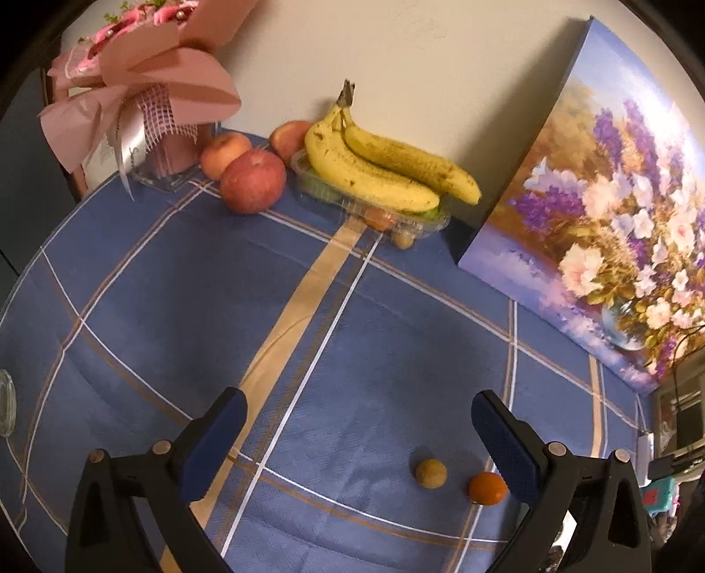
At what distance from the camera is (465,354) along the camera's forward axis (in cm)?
25.9

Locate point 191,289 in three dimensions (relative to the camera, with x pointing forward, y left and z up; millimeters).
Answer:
(221, 155, 19)

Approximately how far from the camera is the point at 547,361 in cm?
28.5

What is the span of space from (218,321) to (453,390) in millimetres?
223

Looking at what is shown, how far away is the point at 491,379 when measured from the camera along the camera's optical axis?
0.828 ft

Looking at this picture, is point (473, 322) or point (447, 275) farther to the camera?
point (447, 275)

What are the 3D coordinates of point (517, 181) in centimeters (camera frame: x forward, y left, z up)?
(22.9, -17.2, 13.7)

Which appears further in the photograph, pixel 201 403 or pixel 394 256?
pixel 394 256

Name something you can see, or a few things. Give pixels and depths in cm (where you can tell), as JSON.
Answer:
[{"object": "blue checked tablecloth", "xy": [353, 331], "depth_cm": 24.2}, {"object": "small tan fruit", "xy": [431, 473], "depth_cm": 18.0}, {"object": "flower painting", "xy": [617, 221]}, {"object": "small orange fruit", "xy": [487, 488], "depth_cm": 17.2}, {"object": "pink bouquet", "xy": [146, 88]}, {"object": "clear plastic box", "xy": [410, 223]}]

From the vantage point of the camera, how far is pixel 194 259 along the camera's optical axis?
0.774ft

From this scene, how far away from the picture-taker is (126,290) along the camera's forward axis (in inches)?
7.86

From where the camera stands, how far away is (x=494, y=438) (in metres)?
0.09

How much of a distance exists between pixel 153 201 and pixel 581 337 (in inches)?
25.36

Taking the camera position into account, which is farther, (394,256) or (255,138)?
(255,138)

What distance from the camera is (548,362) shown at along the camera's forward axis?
0.28 meters

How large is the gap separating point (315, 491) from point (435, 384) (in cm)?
14.2

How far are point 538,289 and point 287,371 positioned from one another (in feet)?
1.04

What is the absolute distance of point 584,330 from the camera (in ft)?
0.99
